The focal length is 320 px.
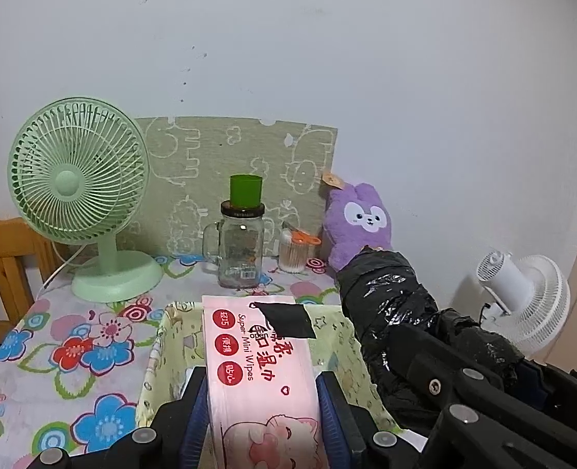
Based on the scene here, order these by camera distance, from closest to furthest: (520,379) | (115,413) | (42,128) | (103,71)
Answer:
(520,379) < (115,413) < (42,128) < (103,71)

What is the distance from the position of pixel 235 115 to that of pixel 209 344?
1.786ft

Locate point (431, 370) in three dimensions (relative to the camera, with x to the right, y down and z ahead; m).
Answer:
(0.047, 0.041, 0.088)

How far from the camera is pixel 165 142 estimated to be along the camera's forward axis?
0.561 meters

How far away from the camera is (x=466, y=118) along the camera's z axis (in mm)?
651

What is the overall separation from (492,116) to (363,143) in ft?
1.286

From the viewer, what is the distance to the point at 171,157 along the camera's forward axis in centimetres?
57.3

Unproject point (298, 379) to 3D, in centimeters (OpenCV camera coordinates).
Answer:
(0.4, 5.0, 10.1)

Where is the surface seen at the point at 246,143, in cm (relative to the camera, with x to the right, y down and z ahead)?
(-7.6, -17.7, 59.5)

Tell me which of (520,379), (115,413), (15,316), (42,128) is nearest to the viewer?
(520,379)

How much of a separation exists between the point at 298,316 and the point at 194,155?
530 mm

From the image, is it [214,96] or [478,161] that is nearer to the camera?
[214,96]

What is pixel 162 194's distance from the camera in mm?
594

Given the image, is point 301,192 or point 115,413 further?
point 301,192

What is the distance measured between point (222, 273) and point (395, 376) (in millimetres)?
437

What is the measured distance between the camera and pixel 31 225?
0.355m

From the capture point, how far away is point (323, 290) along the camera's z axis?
1.840 ft

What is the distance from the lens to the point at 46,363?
295 mm

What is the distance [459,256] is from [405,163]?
0.319 metres

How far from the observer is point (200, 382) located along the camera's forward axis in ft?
0.303

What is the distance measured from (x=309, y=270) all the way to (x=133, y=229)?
37.1cm

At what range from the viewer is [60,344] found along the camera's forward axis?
33.4cm

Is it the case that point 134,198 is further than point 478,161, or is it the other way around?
point 478,161
